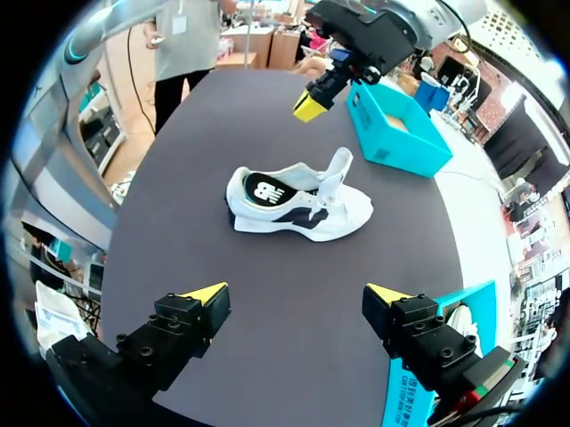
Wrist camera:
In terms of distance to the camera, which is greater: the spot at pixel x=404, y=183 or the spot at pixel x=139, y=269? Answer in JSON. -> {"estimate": "spot at pixel x=404, y=183"}
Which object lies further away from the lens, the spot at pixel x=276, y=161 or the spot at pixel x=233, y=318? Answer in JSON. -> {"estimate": "spot at pixel x=276, y=161"}
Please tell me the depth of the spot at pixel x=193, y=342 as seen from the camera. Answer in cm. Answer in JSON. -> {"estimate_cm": 6.1}
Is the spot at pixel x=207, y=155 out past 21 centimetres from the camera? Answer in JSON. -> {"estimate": true}
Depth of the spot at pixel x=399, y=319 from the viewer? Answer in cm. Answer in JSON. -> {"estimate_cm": 6.7}
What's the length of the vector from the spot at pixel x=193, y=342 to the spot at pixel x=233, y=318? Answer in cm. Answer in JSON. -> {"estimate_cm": 25.6}
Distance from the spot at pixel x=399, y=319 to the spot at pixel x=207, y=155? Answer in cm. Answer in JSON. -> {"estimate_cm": 48.9}
